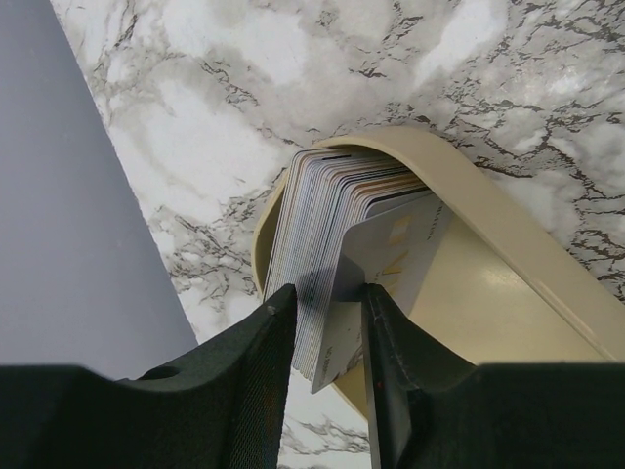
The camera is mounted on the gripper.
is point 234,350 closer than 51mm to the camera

Nope.

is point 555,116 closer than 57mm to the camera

Nope.

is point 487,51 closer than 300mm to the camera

Yep.

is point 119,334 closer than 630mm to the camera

Yep.

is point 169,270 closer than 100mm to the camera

Nope.

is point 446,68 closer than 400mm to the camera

Yep.

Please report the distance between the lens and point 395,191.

134mm.

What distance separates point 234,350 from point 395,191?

73mm.

